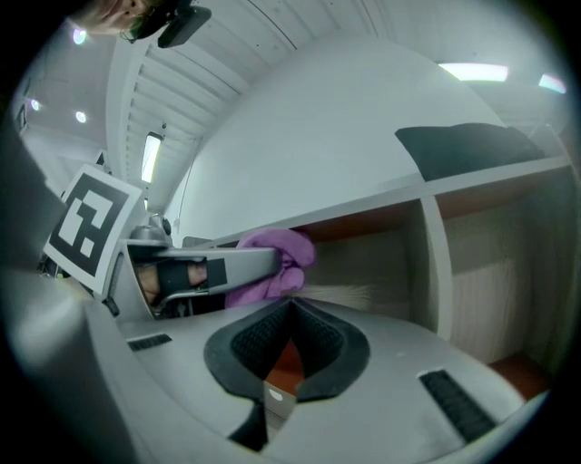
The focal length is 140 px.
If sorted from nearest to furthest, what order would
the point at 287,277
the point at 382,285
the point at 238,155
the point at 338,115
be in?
1. the point at 287,277
2. the point at 382,285
3. the point at 338,115
4. the point at 238,155

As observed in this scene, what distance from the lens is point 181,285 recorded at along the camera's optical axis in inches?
2.91

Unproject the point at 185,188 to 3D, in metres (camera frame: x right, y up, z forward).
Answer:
(-1.176, 0.450, 1.286)

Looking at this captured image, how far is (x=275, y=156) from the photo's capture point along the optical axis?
41.2cm

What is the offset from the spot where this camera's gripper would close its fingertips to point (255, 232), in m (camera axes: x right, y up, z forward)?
(-0.029, 0.049, 0.031)

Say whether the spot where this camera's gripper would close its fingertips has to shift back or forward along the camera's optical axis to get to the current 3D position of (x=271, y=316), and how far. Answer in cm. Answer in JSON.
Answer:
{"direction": "back", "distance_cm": 2.8}

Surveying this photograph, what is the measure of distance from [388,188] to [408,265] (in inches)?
5.36

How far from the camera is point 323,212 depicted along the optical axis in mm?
127

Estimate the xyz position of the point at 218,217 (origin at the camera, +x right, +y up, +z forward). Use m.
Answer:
(-0.324, 0.053, 0.574)

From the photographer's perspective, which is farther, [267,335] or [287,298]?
[287,298]

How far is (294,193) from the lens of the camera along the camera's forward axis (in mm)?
334

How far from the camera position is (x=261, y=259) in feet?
0.380

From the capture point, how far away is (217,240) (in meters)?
0.247

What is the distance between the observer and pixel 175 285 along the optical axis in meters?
0.072

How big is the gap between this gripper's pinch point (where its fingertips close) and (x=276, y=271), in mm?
25

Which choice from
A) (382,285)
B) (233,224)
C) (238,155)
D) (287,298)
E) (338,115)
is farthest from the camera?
(238,155)

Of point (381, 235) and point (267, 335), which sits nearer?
point (267, 335)

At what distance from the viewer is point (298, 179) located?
0.335 m

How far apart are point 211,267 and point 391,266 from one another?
0.787 feet

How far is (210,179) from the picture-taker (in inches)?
30.32

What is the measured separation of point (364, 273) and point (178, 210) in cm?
182.2

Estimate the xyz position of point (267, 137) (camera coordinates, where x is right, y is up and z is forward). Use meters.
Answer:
(-0.089, 0.357, 0.470)

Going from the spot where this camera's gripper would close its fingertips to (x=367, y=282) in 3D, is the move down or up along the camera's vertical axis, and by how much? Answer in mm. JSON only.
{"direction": "down", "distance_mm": 37}

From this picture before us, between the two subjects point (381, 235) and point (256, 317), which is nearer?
point (256, 317)

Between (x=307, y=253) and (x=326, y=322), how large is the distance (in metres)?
0.090

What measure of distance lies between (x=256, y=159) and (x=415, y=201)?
0.511 meters

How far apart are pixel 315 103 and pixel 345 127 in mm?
189
